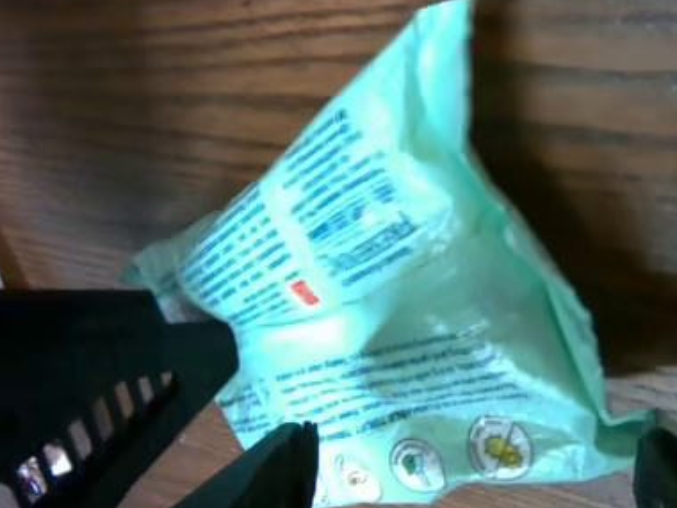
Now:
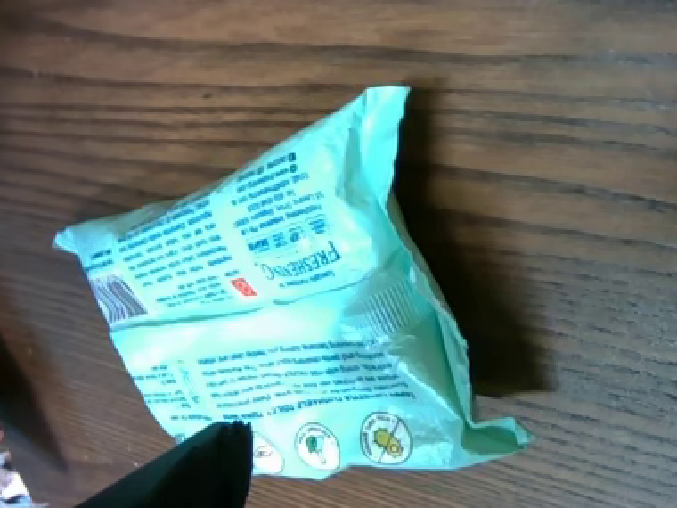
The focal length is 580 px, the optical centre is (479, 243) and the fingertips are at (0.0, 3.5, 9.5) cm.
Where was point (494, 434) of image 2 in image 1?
[636, 429]
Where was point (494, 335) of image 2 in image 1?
[612, 285]
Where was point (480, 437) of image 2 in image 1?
[618, 435]
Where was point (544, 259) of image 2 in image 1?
out of view
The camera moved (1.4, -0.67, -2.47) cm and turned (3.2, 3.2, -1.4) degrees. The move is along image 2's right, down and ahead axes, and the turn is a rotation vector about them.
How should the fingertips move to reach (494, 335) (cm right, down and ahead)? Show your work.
In image 1: (612, 285)
Lens distortion: small
With the camera's turn undone = (612, 285) rotated by (-3.2, -3.2, 1.4) degrees = (578, 320)
Shift in x = 578 − 494 = 84 px
Pixels from centre = 578 − 479 = 99 px
Depth = (focal length × move right − pixels from centre × move ahead) ÷ shift = (580 × 1.4 − 99 × (-2.47)) ÷ 84 = (812 − (-244.53)) ÷ 84 = 1056.53 ÷ 84 = 12.6 cm
Right of the camera = (x − centre x) × depth ÷ focal length = (494 − 479) × 12.6 ÷ 580 = 0.3 cm
Down from the camera = (y − centre y) × depth ÷ focal length = (335 − 243) × 12.6 ÷ 580 = 2.0 cm
From the fingertips = (right, down, depth) − fingertips = (0.3, 2.0, 12.6) − (0.0, 3.5, 9.5) = (0.3, -1.5, 3.1) cm
Between the fingers? no
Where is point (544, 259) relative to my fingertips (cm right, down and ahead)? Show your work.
In image 1: out of view, so can't triangulate
Estimated depth ≈ 11.9 cm
Right of the camera = (x − centre x) × depth ÷ focal length = (544 − 479) × 11.9 ÷ 580 = 1.3 cm
Down from the camera = (y − centre y) × depth ÷ focal length = (259 − 243) × 11.9 ÷ 580 = 0.3 cm
From the fingertips = (right, down, depth) − fingertips = (1.3, 0.3, 11.9) − (0.0, 3.5, 9.5) = (1.3, -3.2, 2.4) cm
Between the fingers? no
